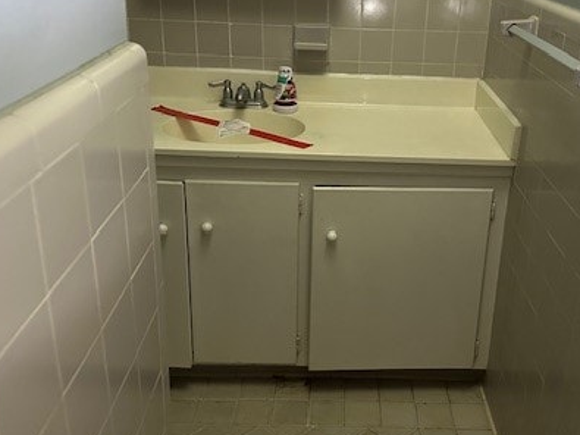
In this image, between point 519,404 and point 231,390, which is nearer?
point 519,404

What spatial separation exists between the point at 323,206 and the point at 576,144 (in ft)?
2.14

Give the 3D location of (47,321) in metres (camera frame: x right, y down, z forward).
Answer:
(-0.21, 0.09, 0.60)

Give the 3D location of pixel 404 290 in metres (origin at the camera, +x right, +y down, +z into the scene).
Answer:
(0.31, 0.20, 1.71)

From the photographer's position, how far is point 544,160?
1.33 m

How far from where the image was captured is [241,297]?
1759mm

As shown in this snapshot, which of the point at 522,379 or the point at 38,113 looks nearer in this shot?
the point at 38,113

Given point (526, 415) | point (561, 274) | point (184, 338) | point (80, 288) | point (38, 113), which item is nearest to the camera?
point (38, 113)

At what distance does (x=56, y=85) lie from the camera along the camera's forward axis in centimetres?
62

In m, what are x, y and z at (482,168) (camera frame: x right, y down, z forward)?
(0.48, -0.12, 1.55)

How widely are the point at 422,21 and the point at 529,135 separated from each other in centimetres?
58

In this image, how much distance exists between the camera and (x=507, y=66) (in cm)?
162

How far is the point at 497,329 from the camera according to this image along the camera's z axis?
172 centimetres

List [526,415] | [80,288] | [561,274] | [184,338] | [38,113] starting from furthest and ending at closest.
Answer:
[184,338], [526,415], [561,274], [80,288], [38,113]

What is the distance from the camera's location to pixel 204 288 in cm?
175

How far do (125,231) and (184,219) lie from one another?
854 millimetres

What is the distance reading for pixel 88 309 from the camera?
70 cm

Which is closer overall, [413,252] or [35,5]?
[35,5]

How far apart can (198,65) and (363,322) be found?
0.92 metres

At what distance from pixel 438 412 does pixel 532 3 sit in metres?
1.14

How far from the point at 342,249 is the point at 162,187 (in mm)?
485

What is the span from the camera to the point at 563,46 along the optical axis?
1222mm

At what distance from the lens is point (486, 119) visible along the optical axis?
1.76m
